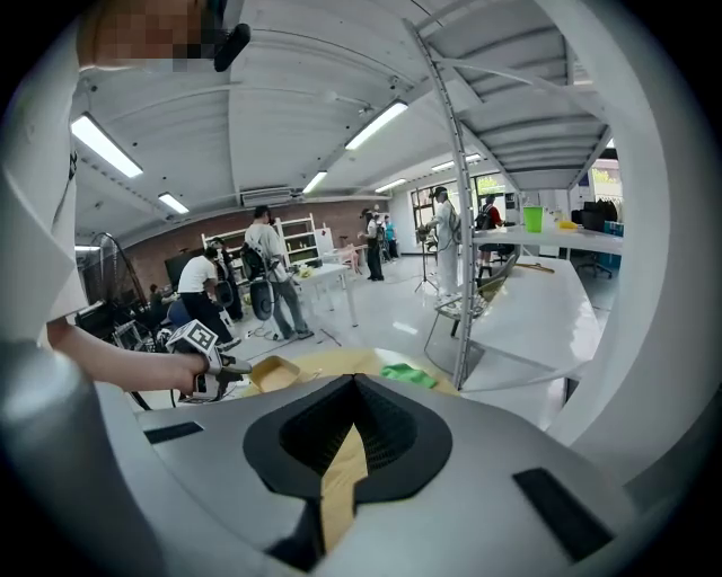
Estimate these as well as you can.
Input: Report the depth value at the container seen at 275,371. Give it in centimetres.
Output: About 48 cm.
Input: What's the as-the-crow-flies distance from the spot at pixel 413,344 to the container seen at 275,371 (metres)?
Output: About 1.44 m.
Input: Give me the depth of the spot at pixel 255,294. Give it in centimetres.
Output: About 179 cm.
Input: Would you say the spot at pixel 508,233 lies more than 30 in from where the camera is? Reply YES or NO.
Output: NO.
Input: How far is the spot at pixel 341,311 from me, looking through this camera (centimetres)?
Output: About 268 cm.
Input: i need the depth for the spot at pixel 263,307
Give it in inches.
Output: About 71 in.
